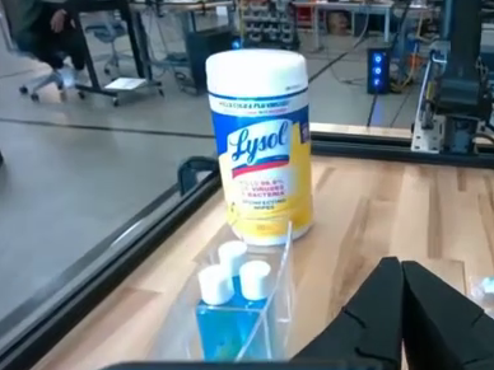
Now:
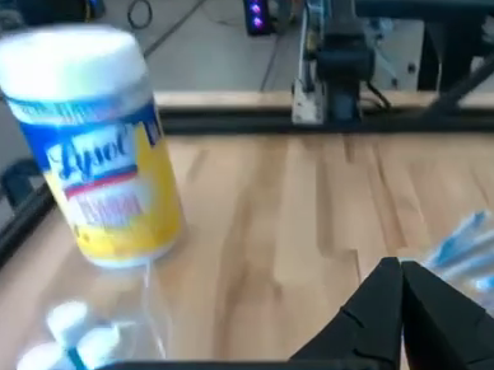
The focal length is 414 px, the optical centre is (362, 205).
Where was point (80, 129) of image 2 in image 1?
[256, 120]
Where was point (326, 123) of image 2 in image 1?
[442, 154]
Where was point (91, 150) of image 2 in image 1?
[259, 138]
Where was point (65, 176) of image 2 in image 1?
[236, 157]
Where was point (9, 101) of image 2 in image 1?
[213, 95]
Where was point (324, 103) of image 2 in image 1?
[441, 138]
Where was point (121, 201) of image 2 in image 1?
[271, 184]
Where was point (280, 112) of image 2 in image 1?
[401, 143]
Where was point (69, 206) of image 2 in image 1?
[232, 184]
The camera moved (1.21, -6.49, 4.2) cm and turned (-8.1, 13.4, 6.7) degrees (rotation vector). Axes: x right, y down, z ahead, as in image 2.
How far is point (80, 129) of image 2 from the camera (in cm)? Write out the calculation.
Same point in image 1: (256, 120)
Lens distortion: small
Without the rotation = (256, 120) rotated by (8.1, -13.4, -6.7) degrees = (122, 66)
Disparity in y = 66 - 129 = -63 px
Pixels from centre = 66 - 205 = -139 px
Depth = (focal length * move down - pixels from centre * move ahead) / disparity = (414 * (-6.49) - (-139) * 4.2) / (-63) = (-2686.86 - (-583.8)) / (-63) = -2103.06 / (-63) = 33.4 cm
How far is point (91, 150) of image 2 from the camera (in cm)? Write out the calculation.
Same point in image 1: (259, 138)
Lens distortion: small
Without the rotation = (259, 138) rotated by (8.1, -13.4, -6.7) degrees = (130, 87)
Disparity in y = 87 - 150 = -63 px
Pixels from centre = 87 - 205 = -118 px
Depth = (focal length * move down - pixels from centre * move ahead) / disparity = (414 * (-6.49) - (-118) * 4.2) / (-63) = (-2686.86 - (-495.6)) / (-63) = -2191.26 / (-63) = 34.8 cm
